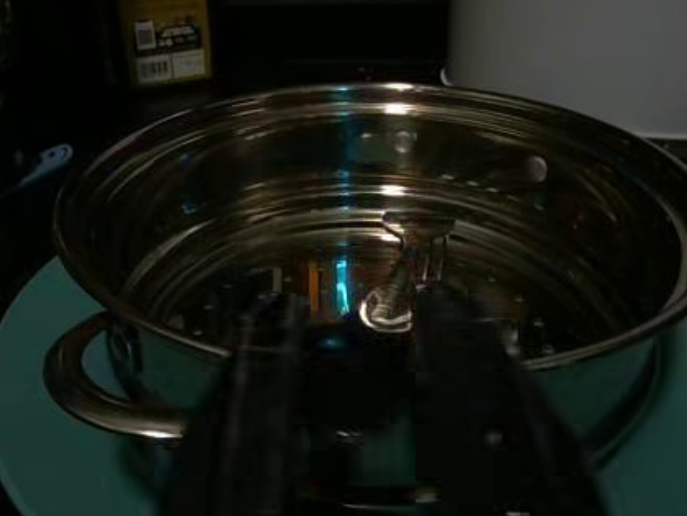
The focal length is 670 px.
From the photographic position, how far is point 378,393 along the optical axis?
0.106 meters

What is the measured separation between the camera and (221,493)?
70mm

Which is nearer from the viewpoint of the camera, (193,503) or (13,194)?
(193,503)

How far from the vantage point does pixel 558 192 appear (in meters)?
0.223

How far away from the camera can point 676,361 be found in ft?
0.614

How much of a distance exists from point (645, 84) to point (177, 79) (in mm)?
317

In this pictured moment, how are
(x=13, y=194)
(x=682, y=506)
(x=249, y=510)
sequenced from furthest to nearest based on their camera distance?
(x=13, y=194), (x=682, y=506), (x=249, y=510)

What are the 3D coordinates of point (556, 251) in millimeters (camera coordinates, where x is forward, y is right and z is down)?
(208, 66, -2)

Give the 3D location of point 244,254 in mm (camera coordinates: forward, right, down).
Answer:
(215, -33, -1)

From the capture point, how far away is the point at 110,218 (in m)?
0.178

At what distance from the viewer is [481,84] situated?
0.429 m

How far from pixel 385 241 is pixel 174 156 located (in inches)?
2.95

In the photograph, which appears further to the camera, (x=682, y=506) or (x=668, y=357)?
(x=668, y=357)

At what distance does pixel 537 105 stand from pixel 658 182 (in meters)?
0.055

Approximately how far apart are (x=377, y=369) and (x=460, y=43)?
1.268 feet

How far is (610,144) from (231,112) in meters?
0.125

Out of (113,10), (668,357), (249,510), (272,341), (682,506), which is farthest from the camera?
(113,10)

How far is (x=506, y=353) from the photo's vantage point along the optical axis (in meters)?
0.091

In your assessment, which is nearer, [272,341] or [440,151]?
[272,341]

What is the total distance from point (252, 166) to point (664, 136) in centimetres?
24.9

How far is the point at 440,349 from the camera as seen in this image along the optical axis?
93mm

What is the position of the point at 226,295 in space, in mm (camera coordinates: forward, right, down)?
(205, -37, 11)

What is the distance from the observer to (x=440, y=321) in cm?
10.1
